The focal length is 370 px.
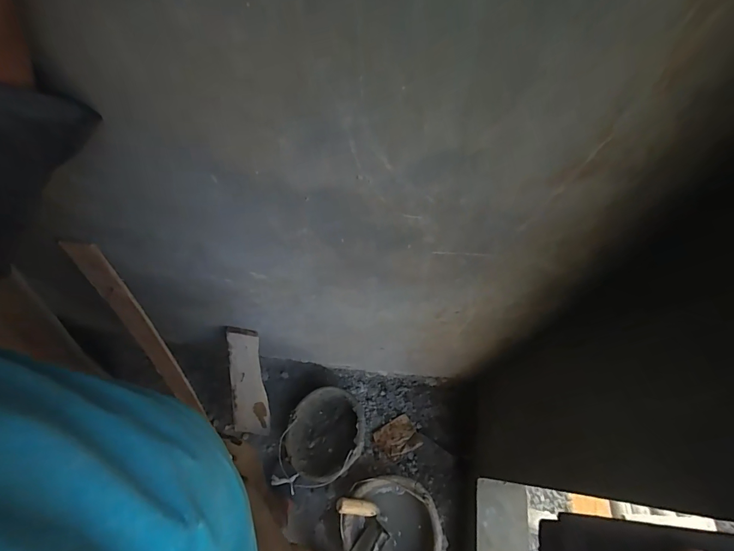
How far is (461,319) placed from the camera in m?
0.630

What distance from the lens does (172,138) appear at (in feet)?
0.982

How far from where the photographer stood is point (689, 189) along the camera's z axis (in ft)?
0.992

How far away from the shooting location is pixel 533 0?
0.191 meters

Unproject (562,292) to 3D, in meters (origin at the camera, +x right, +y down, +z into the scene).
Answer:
(0.256, 0.022, 0.488)

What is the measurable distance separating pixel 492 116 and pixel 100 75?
0.899 feet

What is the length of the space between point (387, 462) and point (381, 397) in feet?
0.656

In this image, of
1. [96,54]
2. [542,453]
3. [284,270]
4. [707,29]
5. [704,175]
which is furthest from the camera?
[542,453]

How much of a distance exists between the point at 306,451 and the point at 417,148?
1064mm

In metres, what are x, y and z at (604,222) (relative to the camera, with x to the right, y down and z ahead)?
(0.223, -0.050, 0.349)

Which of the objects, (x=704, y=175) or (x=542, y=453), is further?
(x=542, y=453)

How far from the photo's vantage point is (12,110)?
0.225m

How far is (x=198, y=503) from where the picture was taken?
0.908 ft

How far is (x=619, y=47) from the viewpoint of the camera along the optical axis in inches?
8.25

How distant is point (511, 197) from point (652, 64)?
13.3cm

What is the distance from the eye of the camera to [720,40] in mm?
200

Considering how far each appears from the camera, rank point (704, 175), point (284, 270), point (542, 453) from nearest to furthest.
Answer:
point (704, 175) < point (284, 270) < point (542, 453)

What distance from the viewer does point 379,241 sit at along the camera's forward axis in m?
0.429

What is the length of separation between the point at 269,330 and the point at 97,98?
2.090 feet

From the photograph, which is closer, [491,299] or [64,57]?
[64,57]

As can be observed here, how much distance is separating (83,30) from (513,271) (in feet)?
1.470

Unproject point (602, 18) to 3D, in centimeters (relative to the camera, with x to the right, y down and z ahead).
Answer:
(12.5, -13.6, 19.7)
